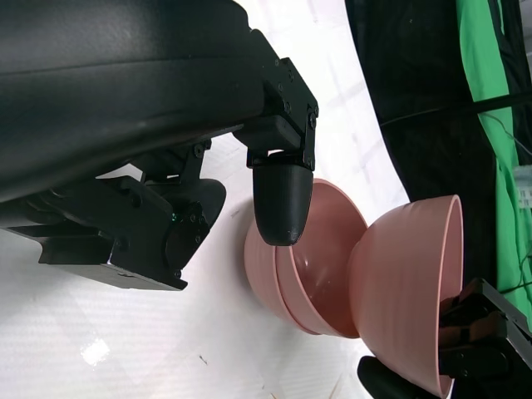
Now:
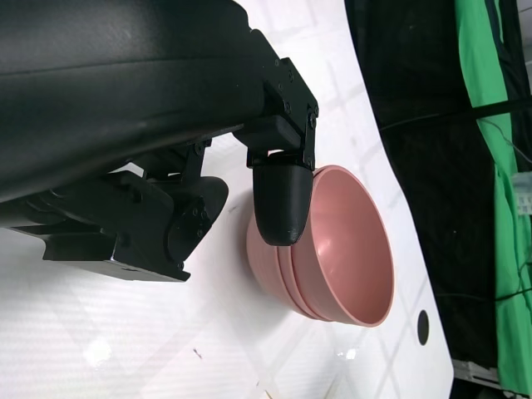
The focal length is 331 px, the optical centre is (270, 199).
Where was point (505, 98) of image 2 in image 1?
[506, 91]
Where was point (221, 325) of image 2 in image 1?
[225, 330]
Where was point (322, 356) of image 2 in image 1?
[326, 356]
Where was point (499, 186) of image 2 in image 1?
[501, 180]
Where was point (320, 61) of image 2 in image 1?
[320, 58]
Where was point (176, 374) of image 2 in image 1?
[181, 381]
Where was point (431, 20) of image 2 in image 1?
[431, 13]
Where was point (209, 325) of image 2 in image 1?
[213, 330]
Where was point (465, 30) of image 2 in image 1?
[466, 23]
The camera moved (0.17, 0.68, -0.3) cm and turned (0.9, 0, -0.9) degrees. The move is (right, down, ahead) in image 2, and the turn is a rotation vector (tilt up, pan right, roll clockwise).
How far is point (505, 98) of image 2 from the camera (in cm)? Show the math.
Match in image 1: (506, 91)
Lens distortion: small
Without the rotation = (506, 91) rotated by (-0.9, 0, 0.9) degrees = (506, 100)
Disparity in y = 100 - 98 = 2 px, too small to triangulate
Depth by eye ≈ 78.0 cm
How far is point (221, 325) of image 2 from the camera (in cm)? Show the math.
Match in image 1: (225, 330)
Lens distortion: small
Without the rotation = (225, 330) rotated by (-0.9, 0, 0.9) degrees = (223, 335)
Disparity in y = 335 - 325 = 10 px
Pixels from centre = 335 - 199 = 136 px
Depth = (focal length × move down - pixels from centre × move ahead) / disparity = (331 × 0.68 - 136 × (-0.3)) / 10 = (225.08 - (-40.8)) / 10 = 265.88 / 10 = 26.6 cm
